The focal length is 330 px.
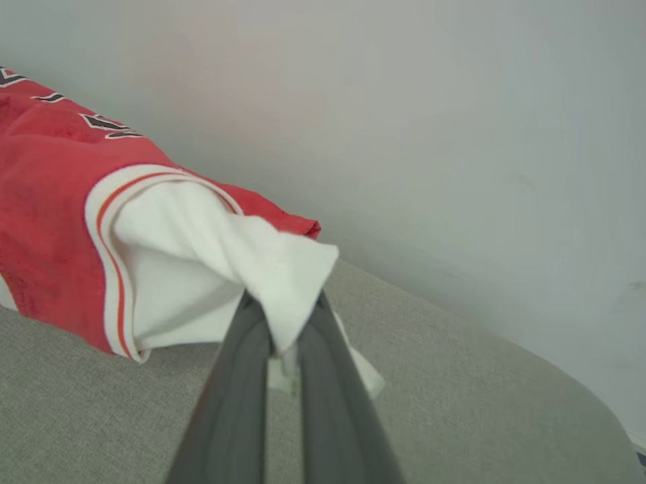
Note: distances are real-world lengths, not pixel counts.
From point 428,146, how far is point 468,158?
0.046 m

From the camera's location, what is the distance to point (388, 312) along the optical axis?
0.314 meters

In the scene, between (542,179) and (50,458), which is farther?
(542,179)

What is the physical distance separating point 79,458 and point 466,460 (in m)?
0.262

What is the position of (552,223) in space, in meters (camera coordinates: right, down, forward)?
(0.270, -0.022, 0.420)

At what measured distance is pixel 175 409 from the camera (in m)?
0.201

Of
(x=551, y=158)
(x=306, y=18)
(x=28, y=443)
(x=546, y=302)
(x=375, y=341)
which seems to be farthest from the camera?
(x=546, y=302)

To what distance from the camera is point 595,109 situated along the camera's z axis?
0.324 m

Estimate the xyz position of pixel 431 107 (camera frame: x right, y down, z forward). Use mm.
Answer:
(113, -143, 361)

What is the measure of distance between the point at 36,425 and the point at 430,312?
0.320 meters

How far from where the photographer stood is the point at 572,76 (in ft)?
1.018

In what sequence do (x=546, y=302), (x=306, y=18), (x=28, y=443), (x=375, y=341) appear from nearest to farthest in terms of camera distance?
(x=28, y=443) → (x=375, y=341) → (x=306, y=18) → (x=546, y=302)

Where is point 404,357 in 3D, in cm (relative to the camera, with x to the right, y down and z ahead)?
(6.8, 9.7, 28.9)

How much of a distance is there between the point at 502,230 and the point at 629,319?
230mm

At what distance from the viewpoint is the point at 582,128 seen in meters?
0.338

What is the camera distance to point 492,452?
0.265 m

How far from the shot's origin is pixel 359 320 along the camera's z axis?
0.967ft

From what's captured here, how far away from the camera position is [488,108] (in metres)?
0.349

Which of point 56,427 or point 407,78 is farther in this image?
point 407,78

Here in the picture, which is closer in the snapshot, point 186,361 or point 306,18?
point 186,361

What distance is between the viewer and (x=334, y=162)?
44.1 cm

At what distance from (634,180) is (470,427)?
301mm

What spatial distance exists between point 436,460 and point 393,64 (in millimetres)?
351
